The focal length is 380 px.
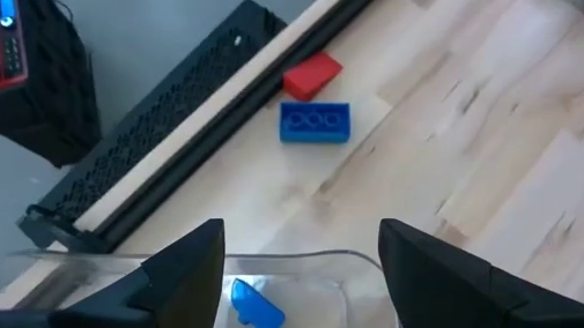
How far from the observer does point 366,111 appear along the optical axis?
373 mm

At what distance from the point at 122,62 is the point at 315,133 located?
4.127ft

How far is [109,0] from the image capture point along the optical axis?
4.740 feet

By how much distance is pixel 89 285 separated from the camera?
0.308 meters

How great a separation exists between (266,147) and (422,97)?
0.162 metres

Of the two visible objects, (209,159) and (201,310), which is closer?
(201,310)

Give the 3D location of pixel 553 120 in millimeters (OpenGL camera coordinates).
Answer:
(250, 42, -374)

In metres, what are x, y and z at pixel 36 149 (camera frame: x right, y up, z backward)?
(-0.738, 0.042, -1.028)

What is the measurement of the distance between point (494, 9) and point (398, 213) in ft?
0.832

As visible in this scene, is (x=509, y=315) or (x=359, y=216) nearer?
(x=509, y=315)

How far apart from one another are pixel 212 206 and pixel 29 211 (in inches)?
5.95

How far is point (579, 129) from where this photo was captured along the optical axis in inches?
14.64

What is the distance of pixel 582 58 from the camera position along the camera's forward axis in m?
0.398

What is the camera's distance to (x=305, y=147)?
0.359 meters

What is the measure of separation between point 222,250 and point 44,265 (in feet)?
0.932

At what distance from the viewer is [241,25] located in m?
0.722

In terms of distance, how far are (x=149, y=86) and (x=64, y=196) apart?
803mm

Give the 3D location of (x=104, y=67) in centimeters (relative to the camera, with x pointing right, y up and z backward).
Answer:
(-69.7, 35.8, -134.8)

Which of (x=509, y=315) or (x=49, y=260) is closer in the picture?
(x=509, y=315)

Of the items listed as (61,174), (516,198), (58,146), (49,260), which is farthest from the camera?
(61,174)

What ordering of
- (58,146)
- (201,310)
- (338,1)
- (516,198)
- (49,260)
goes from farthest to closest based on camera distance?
(58,146) → (338,1) → (516,198) → (49,260) → (201,310)

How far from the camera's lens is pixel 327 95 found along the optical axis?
377 millimetres

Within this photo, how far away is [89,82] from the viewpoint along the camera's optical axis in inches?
50.39
